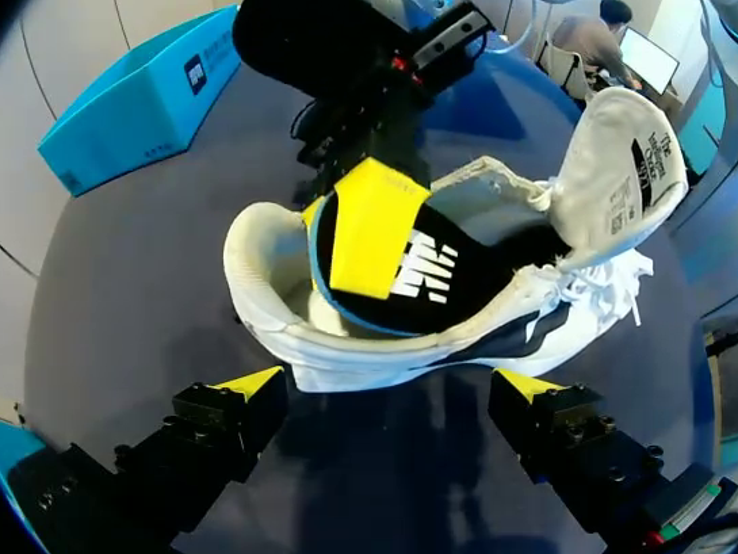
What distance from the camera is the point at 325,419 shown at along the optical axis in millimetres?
172

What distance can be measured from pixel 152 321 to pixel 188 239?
8.6 centimetres

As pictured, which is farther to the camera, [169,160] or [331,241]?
[169,160]

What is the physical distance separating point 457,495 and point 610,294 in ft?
0.55

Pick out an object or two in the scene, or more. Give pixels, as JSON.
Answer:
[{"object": "black insole", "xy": [406, 278]}]

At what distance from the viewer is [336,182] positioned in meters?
0.09

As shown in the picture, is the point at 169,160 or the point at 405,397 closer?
the point at 405,397

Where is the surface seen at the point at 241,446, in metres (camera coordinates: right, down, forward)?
(-0.037, 0.048, 0.066)

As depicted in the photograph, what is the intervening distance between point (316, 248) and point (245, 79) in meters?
0.49

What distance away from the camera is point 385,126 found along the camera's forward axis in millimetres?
88

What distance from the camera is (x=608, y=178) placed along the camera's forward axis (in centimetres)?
7.8

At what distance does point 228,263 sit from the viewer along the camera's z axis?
9.6cm

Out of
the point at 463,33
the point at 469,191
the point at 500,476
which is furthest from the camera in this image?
the point at 500,476

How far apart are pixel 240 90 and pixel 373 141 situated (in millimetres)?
444

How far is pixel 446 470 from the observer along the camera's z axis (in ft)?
0.50

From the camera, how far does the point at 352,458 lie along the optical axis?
160mm

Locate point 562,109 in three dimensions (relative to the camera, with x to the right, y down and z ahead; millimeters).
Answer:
(327, -286, 343)

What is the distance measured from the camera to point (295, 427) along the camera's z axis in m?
0.17
